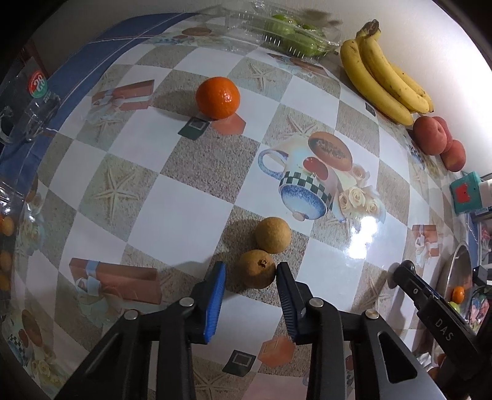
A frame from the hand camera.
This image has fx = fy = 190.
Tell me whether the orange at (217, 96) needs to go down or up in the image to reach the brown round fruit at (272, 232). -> down
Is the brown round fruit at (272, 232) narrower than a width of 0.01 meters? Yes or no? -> no
